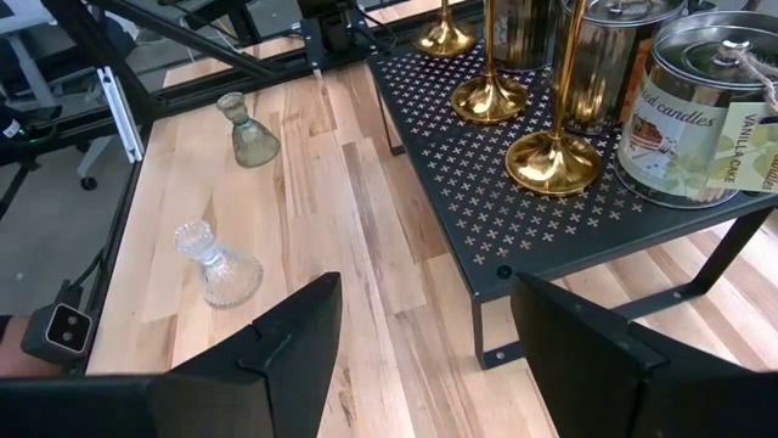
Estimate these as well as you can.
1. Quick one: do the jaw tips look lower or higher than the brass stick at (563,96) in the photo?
lower
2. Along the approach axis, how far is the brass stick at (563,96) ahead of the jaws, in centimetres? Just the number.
17.2
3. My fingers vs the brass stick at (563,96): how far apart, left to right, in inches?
right 3.8
